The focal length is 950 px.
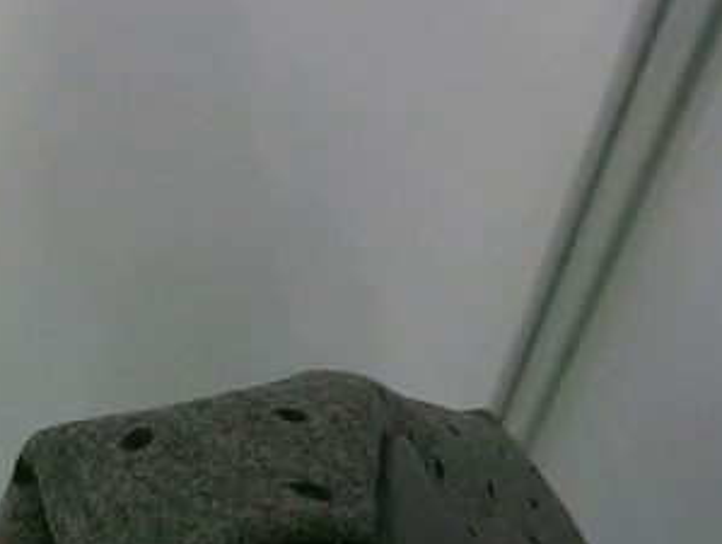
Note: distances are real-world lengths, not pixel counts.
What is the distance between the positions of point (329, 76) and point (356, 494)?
28.0cm

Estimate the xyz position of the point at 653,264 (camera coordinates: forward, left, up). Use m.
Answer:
(0.441, -0.137, 0.003)

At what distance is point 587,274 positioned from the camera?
470 millimetres

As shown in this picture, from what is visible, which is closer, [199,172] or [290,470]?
[290,470]

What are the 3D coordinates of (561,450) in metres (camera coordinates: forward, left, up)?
(0.549, -0.118, -0.105)

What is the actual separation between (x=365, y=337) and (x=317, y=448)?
0.382 meters

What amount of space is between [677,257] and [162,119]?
0.753ft

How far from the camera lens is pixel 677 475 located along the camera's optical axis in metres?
0.433

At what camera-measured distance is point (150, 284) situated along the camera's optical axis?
433 millimetres

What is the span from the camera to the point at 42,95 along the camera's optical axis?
1.145 feet

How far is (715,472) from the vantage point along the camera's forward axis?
40.4 cm

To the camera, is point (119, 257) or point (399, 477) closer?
point (399, 477)

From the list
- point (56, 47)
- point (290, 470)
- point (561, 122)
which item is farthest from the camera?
point (561, 122)

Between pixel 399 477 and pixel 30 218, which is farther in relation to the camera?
pixel 30 218

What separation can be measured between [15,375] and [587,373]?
295mm

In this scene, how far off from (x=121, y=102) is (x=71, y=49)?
2.8cm

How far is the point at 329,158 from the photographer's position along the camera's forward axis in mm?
401

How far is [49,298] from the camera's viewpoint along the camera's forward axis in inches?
16.69

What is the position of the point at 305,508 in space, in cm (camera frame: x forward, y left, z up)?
(10.4, 0.6, -2.6)

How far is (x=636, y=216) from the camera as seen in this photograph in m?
0.440

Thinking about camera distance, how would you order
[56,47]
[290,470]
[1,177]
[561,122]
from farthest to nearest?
1. [561,122]
2. [1,177]
3. [56,47]
4. [290,470]

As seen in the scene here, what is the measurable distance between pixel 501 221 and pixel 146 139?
17.4cm

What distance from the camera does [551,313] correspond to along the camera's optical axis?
506 millimetres
